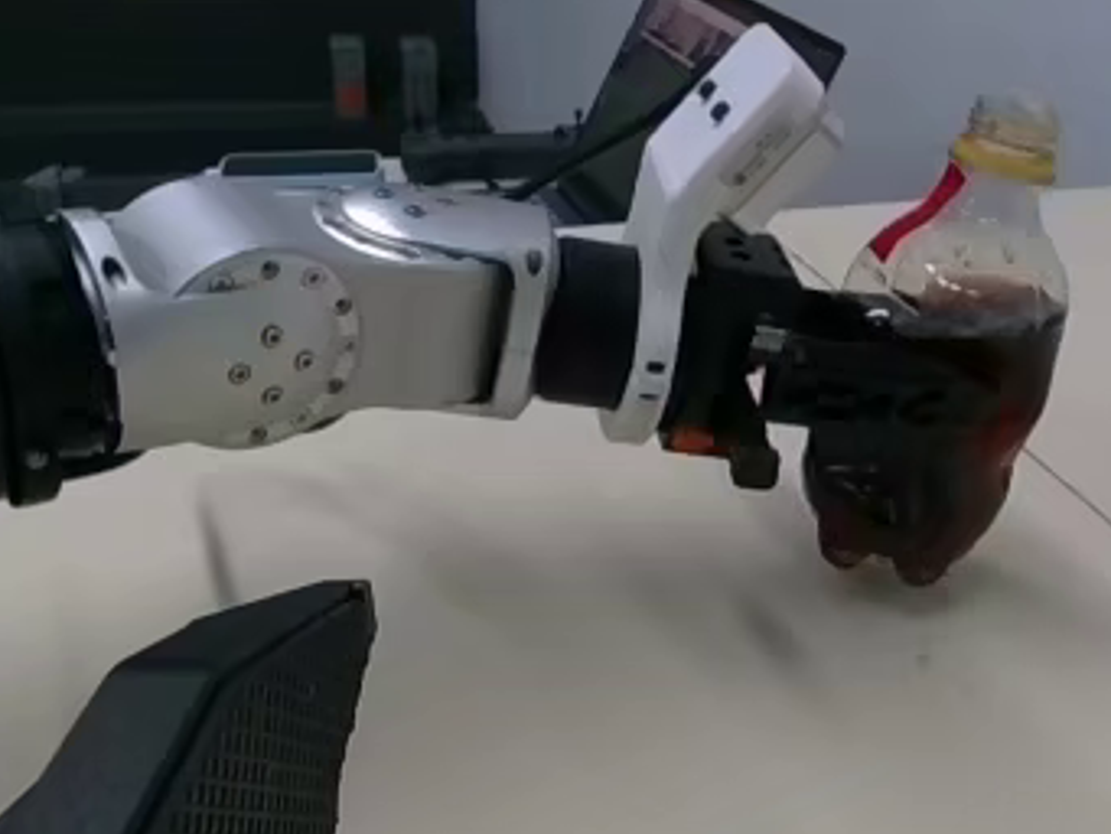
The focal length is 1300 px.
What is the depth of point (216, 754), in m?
0.073
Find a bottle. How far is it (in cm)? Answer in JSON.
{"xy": [966, 272], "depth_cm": 36.6}
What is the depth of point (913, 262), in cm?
37.0
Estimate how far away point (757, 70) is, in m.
0.330
